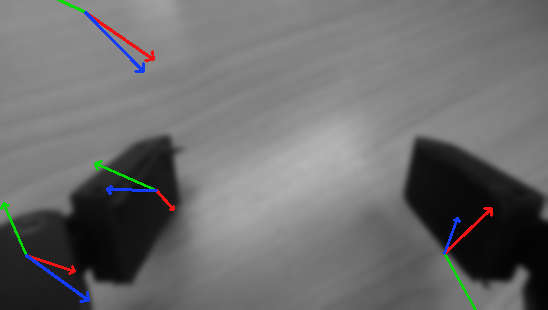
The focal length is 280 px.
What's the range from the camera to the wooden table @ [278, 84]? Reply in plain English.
It's 13.5 cm away.
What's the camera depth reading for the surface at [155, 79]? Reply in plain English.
It's roughly 13.0 cm from the lens.
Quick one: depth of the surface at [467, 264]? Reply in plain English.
Around 7.3 cm.
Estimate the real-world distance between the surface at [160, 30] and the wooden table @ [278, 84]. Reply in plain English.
Around 6.8 cm.
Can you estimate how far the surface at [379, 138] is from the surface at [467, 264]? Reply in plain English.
Estimated: 6.5 cm.
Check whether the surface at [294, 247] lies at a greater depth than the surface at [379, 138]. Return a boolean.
False
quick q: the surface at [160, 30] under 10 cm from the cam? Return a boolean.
False
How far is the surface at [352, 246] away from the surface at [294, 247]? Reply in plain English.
Estimated: 2.2 cm.
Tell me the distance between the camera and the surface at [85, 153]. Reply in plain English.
11.0 cm from the camera.
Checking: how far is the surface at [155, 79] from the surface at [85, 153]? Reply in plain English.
Approximately 4.4 cm.
